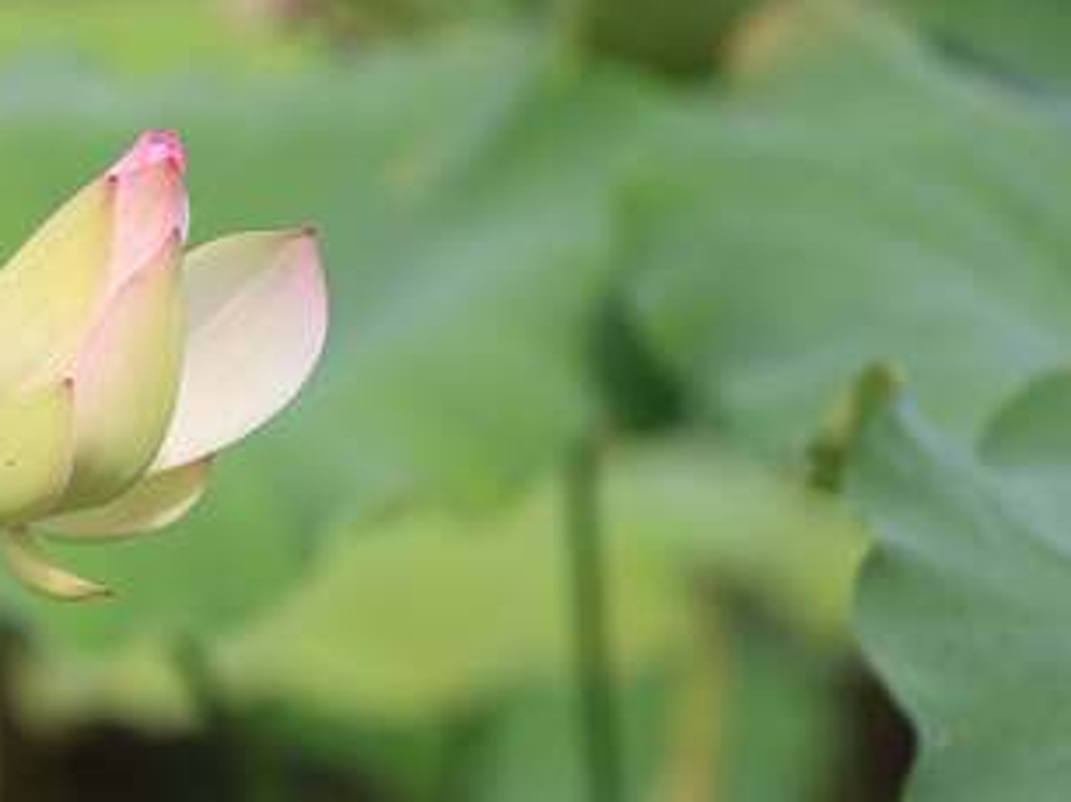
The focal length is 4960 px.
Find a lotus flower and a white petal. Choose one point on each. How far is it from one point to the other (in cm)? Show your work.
Lotus flower: pixel (103, 376), depth: about 136.5 cm
White petal: pixel (127, 383), depth: about 136.8 cm
Difference across the image: about 0.7 cm
Depth difference = 136.8 - 136.5 = 0.3 cm
Straight-line distance = sqrt(difference across the image^2 + depth difference^2) = sqrt(0.7^2 + 0.3^2) = 0.8 cm
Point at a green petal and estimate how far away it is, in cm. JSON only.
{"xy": [26, 313], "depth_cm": 139.0}
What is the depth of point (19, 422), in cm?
136.7
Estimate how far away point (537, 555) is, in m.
3.518
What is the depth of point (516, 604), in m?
3.422
